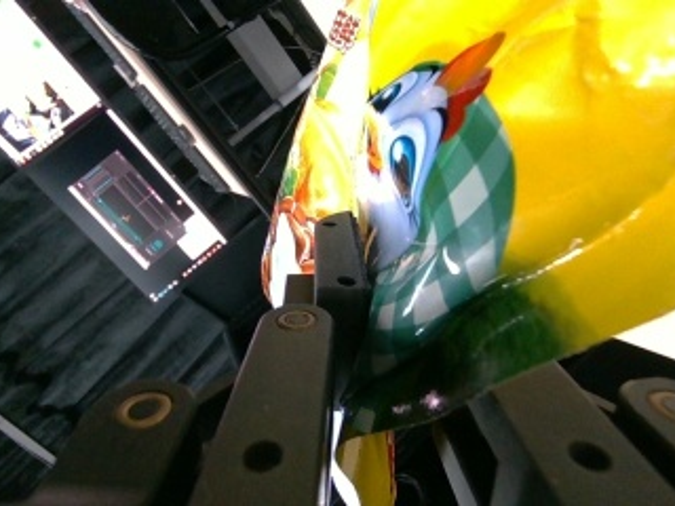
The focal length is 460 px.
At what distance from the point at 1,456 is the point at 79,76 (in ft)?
5.32

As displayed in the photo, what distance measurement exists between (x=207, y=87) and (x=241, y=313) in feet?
3.19

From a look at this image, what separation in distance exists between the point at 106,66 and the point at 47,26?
0.25 meters

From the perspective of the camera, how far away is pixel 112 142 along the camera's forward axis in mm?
1585

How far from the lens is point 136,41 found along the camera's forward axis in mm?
1050

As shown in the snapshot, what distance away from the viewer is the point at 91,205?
159.4cm

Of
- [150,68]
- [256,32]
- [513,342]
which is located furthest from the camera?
[256,32]

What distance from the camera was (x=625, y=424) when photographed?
6.1 centimetres

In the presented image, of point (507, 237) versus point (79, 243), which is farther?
point (79, 243)

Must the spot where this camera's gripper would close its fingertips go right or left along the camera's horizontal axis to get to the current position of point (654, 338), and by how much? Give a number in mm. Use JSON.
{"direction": "right", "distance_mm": 301}

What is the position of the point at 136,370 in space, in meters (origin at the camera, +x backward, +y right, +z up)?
(-2.084, -0.922, -0.536)

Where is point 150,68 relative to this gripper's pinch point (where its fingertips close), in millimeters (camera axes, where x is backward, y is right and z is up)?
(-1009, -469, 456)

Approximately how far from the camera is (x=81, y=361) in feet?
6.58

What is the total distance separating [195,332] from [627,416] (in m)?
2.23

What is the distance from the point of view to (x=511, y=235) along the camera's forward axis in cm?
6.1

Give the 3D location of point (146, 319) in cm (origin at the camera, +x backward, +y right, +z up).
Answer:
(-206.9, -86.6, -30.2)

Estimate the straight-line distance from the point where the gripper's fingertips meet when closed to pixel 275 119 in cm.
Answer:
184.1

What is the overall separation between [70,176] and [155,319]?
2.538 ft

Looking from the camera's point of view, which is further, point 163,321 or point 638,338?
point 163,321

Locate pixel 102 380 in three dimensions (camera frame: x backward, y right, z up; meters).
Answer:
(-2.046, -1.059, -0.575)

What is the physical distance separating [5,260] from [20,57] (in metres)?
0.85

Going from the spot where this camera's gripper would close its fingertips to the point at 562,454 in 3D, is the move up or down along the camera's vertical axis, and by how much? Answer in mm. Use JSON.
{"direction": "down", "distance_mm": 22}

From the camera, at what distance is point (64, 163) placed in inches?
61.04

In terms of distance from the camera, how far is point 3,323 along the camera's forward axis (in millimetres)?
1895

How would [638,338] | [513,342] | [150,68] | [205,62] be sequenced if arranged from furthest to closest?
[205,62] → [150,68] → [638,338] → [513,342]

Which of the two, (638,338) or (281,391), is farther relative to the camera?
(638,338)

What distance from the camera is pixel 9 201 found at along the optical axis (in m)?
1.84
